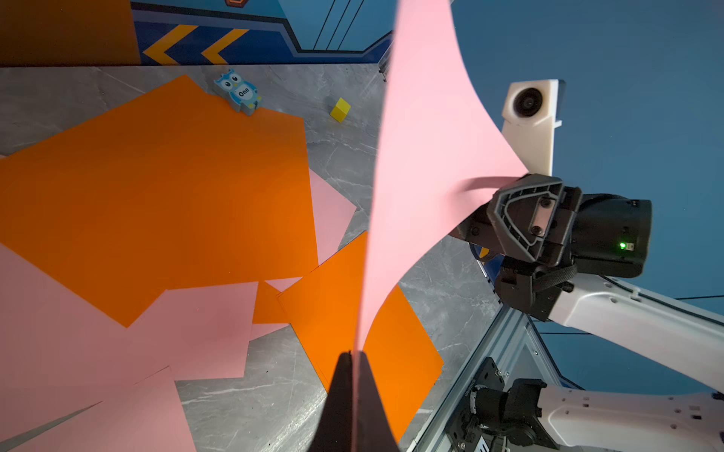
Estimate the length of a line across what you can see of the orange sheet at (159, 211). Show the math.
True span ≈ 25.8 cm
Edge pixels: (128, 103), (182, 287)
Apparent span = √((182 − 128)² + (287 − 103)²) = 192 px
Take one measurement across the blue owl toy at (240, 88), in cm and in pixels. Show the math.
True span ≈ 5.2 cm
Edge pixels: (228, 102), (248, 81)
Apparent span = √((248 − 228)² + (102 − 81)²) = 29 px
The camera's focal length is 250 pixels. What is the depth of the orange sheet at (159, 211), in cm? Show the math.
Depth = focal length × true span / apparent span = 250 × 25.8 / 192 = 33.6 cm
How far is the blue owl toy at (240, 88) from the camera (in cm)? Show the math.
Depth = focal length × true span / apparent span = 250 × 5.2 / 29 = 44.8 cm
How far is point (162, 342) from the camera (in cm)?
30.2
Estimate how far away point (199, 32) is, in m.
0.41
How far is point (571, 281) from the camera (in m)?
0.27
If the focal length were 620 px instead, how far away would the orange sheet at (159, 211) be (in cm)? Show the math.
Depth = focal length × true span / apparent span = 620 × 25.8 / 192 = 83.3 cm
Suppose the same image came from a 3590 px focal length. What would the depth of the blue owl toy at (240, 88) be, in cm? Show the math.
Depth = focal length × true span / apparent span = 3590 × 5.2 / 29 = 643.7 cm
